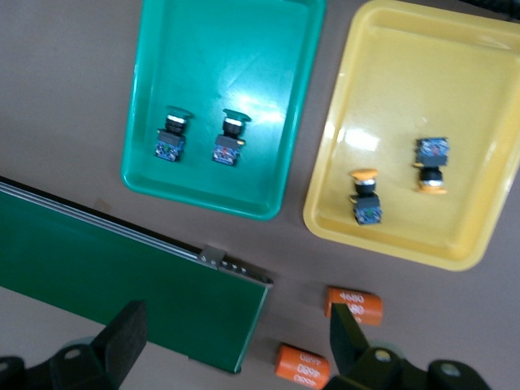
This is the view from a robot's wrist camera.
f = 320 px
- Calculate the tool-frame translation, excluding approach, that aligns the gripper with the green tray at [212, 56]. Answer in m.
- Left 0.060 m, then up 0.231 m.
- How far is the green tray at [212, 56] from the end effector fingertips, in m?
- 0.407 m.
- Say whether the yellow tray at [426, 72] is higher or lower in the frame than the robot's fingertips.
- Higher.
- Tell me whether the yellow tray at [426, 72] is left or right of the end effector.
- Right.
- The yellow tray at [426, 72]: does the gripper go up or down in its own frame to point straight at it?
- Up.
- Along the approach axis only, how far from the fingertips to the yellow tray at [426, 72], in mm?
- 298 mm.
